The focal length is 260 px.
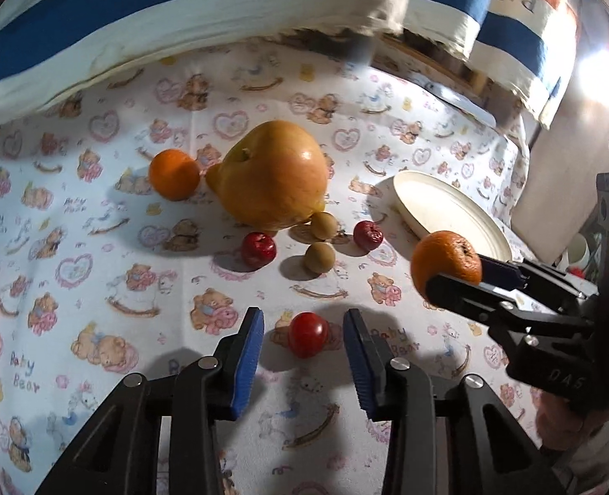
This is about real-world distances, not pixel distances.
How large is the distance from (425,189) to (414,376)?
1.107 ft

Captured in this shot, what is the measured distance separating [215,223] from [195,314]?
0.088 metres

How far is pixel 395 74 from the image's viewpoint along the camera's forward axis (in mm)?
304

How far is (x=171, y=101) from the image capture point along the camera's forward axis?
0.189 m

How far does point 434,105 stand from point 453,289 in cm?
27.4

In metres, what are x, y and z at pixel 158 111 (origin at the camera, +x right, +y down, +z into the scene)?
(-0.138, -0.129, 0.190)

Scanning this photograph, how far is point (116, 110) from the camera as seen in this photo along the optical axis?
0.169 m

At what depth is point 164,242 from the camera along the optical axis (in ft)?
0.593

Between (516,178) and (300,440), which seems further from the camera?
(516,178)

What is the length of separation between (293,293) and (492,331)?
0.131 metres

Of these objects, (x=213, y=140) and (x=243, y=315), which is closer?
(x=243, y=315)

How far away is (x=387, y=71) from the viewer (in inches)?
11.80

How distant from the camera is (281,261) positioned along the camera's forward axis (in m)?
0.198

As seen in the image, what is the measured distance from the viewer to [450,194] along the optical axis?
35.7 centimetres

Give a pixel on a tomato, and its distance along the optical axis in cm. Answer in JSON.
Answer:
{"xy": [308, 333], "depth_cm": 14.0}

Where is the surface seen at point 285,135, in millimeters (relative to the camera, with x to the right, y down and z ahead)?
(-13, -75, 162)

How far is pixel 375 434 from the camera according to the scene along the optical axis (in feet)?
0.389

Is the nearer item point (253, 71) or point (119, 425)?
point (119, 425)
